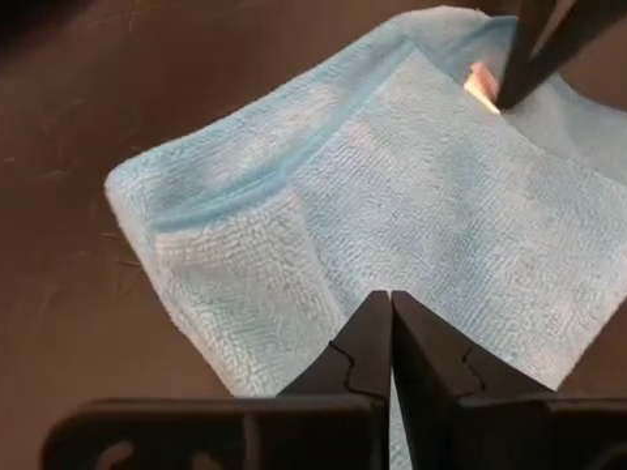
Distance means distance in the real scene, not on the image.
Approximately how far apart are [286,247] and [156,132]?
0.079 m

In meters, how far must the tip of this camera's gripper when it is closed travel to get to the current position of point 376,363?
0.042

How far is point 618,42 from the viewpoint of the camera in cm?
23.7

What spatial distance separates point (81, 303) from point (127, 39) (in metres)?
0.121

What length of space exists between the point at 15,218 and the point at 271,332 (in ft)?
0.335

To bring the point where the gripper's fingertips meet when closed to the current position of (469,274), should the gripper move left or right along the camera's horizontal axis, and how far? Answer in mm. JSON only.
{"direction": "right", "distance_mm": 39}

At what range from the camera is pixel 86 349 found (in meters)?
0.145

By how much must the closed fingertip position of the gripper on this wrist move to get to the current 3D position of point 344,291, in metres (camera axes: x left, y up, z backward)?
(0.009, 0.000, -0.040)

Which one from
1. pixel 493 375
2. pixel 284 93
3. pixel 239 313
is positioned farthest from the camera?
pixel 284 93

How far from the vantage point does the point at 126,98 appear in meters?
0.185

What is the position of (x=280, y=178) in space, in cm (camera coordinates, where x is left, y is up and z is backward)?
(1.2, 2.1, -16.1)

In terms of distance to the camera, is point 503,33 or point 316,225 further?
point 503,33

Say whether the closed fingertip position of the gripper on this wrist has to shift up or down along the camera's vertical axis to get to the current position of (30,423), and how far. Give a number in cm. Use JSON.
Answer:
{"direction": "down", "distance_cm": 3.7}

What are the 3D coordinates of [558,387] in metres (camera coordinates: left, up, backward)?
(-0.088, -0.055, -0.143)

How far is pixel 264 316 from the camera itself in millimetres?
142

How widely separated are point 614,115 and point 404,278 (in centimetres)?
14.5

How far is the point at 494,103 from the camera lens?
19.2 centimetres

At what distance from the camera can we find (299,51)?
0.675ft

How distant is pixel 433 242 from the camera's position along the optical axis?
161 millimetres

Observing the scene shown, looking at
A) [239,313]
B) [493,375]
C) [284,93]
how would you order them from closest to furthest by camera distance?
[493,375]
[239,313]
[284,93]

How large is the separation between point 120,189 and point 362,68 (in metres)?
0.113

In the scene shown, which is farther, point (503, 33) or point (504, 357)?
point (503, 33)

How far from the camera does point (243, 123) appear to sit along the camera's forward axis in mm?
172

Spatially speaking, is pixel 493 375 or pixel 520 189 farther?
pixel 520 189

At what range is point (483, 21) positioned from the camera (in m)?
0.201

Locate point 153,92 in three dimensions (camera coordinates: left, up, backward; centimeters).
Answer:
(6.8, 6.1, -18.8)

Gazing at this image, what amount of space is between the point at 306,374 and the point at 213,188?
0.354ft
